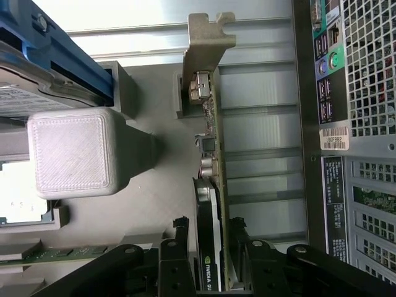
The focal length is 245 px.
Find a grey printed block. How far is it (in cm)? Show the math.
Position in the image: (75, 152)
Opposite edges: (92, 107), (100, 195)
Span in the image = √((100 - 92)² + (195 - 107)²) = 88 px
Actual span ≈ 2.8 cm
Depth = focal length · actual span / span in the image = 245 · 2.8 / 88 = 7.8 cm
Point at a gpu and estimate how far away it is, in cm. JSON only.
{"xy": [213, 186], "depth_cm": 14.6}
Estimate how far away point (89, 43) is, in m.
0.220
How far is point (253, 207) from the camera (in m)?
0.225
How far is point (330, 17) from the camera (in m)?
0.178
